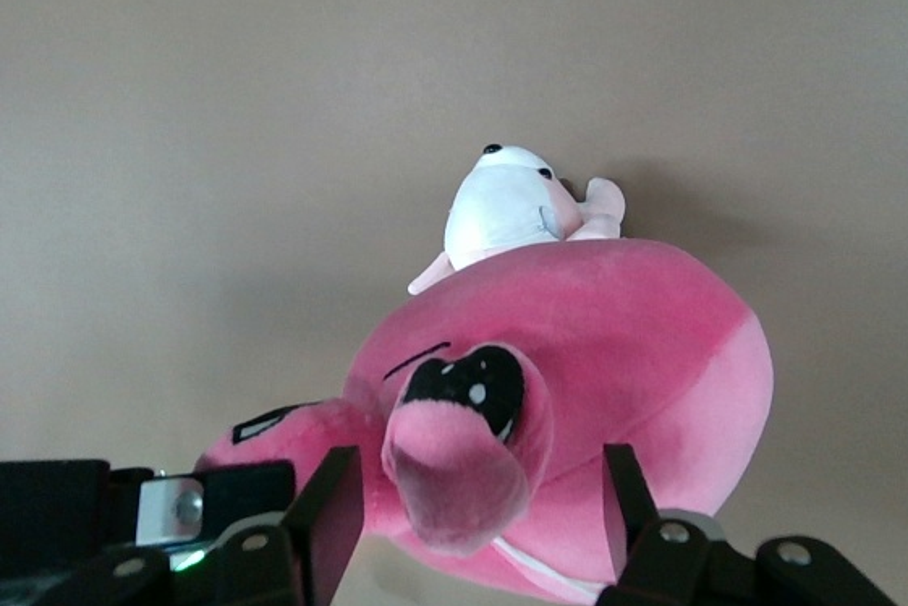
Measured along the approach axis, the fingertips are short of the pink toy at pixel 552,352 by 3 cm.
To reach the pink toy at pixel 552,352, the hand has to go right.
